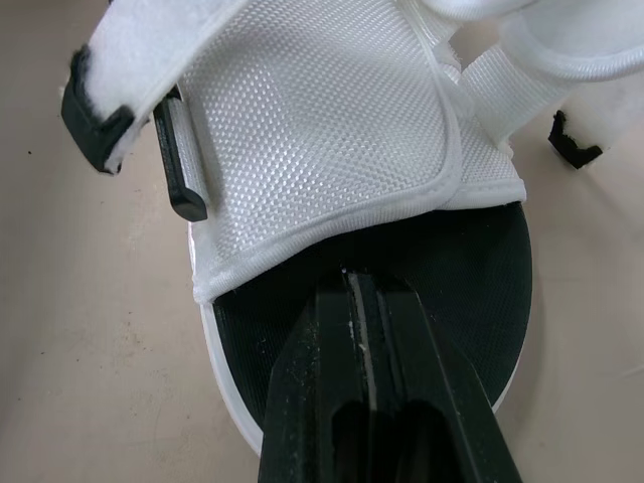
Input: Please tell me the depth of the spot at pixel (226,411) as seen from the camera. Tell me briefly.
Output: Estimated at 0.097 m.
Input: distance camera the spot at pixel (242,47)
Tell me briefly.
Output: About 0.084 m.
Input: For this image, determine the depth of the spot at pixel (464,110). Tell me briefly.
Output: Roughly 0.112 m from the viewpoint.
